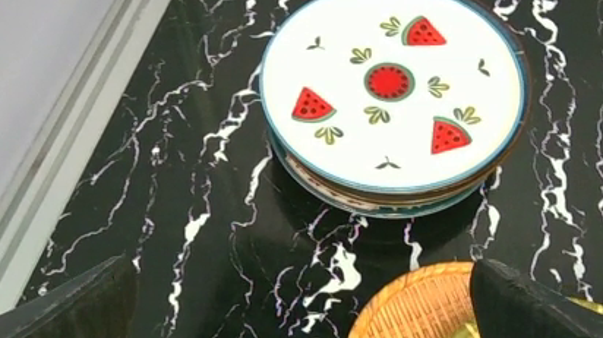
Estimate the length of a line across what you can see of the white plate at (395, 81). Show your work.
Real size ≈ 20.7 cm
Edges: (261, 87), (526, 87)
Size in the image = 526 - 261 = 265 px
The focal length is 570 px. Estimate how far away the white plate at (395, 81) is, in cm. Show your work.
Distance = focal length * real size / size in the image = 570 * 20.7 / 265 = 44.5 cm
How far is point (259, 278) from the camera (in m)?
0.441
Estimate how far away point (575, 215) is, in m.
0.466
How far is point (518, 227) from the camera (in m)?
0.461
